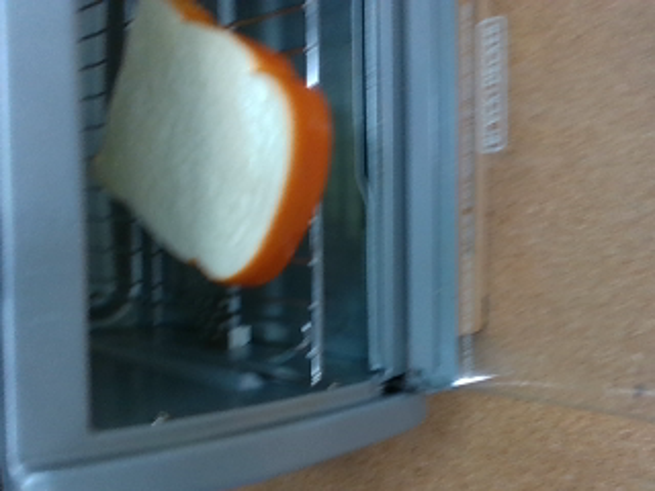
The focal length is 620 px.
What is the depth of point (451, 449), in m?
0.373
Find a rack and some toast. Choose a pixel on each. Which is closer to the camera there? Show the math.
Rack: pixel (205, 307), depth ≈ 36.7 cm
Toast: pixel (205, 134), depth ≈ 26.7 cm
Comparison: 26.7 < 36.7
Closer to the camera: toast
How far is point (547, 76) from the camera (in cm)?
33.0
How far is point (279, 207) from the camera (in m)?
0.245
